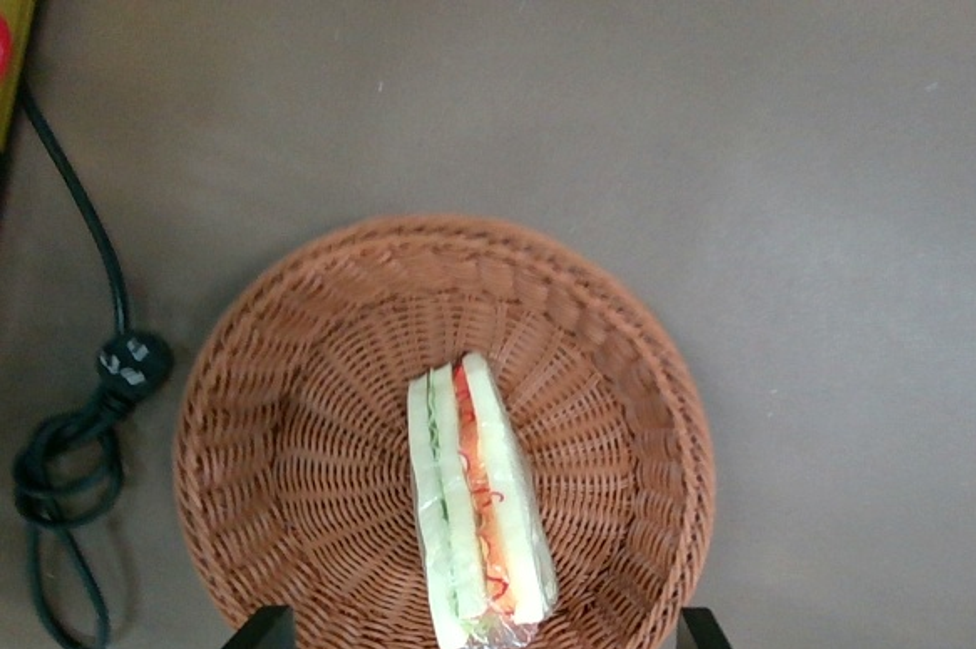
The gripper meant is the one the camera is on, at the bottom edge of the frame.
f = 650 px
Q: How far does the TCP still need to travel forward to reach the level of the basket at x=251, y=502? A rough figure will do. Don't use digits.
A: nine inches
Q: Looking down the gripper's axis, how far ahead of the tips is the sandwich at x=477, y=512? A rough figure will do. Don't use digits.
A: five inches
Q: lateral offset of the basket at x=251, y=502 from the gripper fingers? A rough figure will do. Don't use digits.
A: left by six inches
